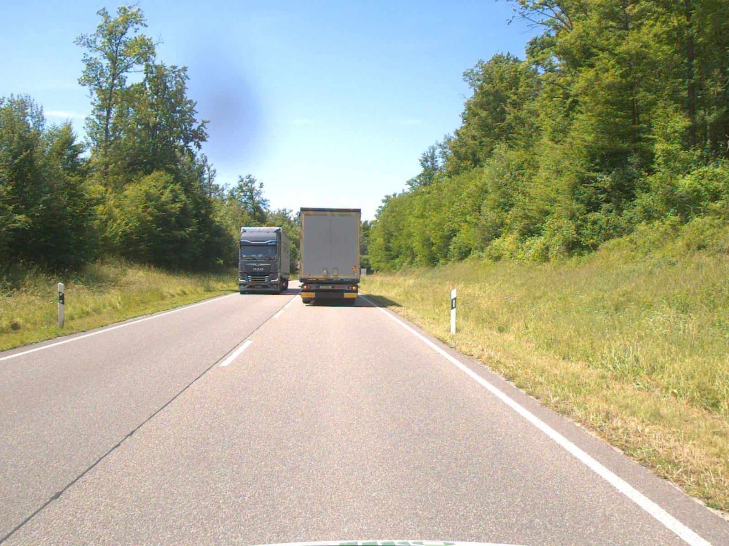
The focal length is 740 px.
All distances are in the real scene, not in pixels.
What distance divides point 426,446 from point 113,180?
4583 centimetres

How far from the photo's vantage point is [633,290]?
1843 cm

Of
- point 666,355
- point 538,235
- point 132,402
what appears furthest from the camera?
point 538,235

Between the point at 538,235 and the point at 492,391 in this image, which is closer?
the point at 492,391

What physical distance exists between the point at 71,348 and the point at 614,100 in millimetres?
24166

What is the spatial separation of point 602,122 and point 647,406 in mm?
25583

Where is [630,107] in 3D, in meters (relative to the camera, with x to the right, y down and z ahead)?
(11.02, -6.54, 30.54)

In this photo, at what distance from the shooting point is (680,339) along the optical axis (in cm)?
1231

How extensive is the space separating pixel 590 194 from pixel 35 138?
921 inches

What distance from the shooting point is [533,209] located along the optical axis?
3692 centimetres

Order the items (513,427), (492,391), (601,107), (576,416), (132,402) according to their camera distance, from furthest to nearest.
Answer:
(601,107), (492,391), (132,402), (576,416), (513,427)

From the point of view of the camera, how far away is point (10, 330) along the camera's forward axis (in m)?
17.9

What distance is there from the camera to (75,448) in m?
6.24

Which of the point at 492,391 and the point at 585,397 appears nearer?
the point at 585,397

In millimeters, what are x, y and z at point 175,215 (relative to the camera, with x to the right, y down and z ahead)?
(-15172, -4361, 58929)

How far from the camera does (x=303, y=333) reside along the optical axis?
17.8m

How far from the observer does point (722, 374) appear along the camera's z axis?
8.81m

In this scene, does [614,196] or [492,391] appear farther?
[614,196]

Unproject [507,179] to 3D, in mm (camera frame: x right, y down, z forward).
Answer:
(9121, -5684, 46970)

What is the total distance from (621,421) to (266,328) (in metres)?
12.6

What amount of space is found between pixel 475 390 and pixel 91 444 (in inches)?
198

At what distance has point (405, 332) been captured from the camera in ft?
60.7

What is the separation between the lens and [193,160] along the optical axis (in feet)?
241
